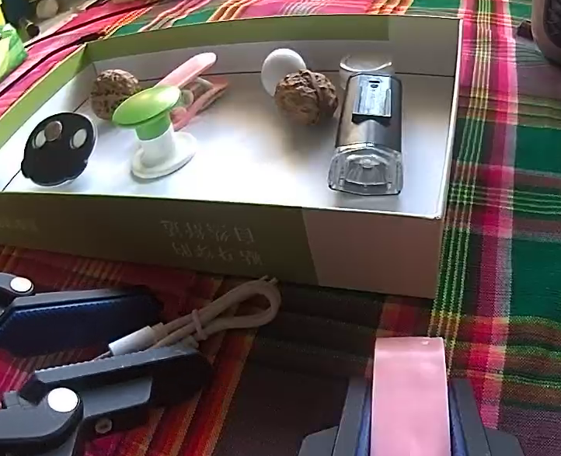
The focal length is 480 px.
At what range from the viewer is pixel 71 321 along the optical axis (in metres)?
0.14

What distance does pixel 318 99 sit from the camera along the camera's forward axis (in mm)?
205

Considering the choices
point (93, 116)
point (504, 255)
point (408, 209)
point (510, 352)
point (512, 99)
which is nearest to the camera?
point (510, 352)

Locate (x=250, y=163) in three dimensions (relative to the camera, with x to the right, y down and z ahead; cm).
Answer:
(-1.4, -2.8, 20.9)

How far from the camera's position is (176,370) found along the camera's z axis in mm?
129

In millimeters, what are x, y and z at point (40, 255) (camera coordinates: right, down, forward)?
(-112, 10, 201)

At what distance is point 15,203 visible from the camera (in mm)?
178

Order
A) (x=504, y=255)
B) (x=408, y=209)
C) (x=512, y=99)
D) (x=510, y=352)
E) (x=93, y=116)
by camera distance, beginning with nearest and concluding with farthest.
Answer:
(x=510, y=352), (x=504, y=255), (x=408, y=209), (x=512, y=99), (x=93, y=116)

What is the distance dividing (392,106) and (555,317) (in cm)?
10.6

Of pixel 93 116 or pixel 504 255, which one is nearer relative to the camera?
pixel 504 255

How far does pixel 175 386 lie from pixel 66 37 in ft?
1.50

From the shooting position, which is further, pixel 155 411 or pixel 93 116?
pixel 93 116

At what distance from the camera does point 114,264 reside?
185mm

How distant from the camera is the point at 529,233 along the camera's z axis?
154 mm

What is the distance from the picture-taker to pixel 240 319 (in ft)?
0.49

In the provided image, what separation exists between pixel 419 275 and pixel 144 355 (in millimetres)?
82

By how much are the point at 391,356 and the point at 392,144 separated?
87 mm

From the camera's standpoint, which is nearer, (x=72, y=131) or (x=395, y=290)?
(x=395, y=290)

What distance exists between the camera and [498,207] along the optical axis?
0.541ft

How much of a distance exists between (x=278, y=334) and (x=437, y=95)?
0.476 feet

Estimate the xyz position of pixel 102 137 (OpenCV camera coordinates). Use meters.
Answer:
(-0.104, -0.052, 0.259)

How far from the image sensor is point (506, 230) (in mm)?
157

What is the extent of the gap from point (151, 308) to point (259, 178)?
2.92 inches
